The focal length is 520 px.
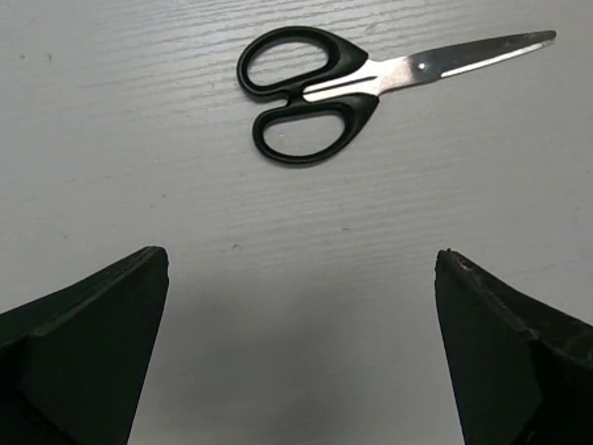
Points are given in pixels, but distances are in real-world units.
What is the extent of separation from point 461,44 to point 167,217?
166 millimetres

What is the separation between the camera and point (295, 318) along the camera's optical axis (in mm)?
261

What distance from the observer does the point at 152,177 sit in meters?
0.25

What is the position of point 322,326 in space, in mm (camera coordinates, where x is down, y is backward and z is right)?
(52, -262, 14)

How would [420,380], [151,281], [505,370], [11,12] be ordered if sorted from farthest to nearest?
[420,380]
[11,12]
[151,281]
[505,370]

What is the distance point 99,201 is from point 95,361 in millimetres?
157

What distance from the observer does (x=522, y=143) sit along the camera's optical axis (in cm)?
25.5

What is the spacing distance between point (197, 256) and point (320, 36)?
121 mm

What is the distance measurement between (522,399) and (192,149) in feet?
0.64

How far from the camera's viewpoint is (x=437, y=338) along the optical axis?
0.27 meters

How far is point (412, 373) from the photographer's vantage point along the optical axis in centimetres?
26.8

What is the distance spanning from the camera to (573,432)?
6.7cm

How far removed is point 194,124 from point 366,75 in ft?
0.28

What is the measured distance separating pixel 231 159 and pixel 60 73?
8.8cm

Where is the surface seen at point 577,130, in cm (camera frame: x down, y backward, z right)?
(-4.7, -25.5, 14.3)

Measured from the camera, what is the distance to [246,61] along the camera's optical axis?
0.24 meters

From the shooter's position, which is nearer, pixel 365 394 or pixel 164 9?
pixel 164 9

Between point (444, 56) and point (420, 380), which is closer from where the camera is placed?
point (444, 56)

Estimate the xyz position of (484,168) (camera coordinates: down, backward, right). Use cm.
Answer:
(-2.7, -25.5, 9.4)

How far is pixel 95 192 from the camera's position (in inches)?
9.81

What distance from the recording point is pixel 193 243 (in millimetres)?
254

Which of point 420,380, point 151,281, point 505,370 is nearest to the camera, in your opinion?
point 505,370

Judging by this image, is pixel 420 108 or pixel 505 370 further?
pixel 420 108
